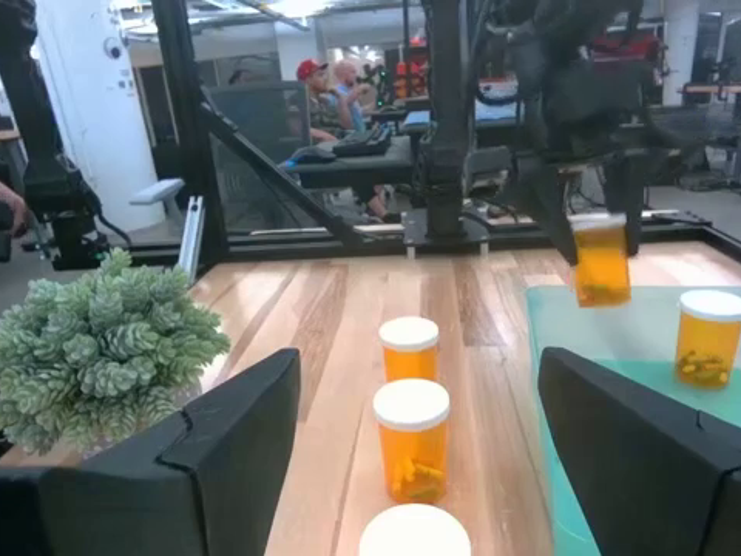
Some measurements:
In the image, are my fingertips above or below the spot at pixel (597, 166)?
below
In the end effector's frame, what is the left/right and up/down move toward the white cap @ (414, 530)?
right by 0.3 inches and down by 4.7 inches
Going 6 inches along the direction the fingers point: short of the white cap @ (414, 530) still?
no
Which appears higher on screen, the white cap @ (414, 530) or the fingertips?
the fingertips
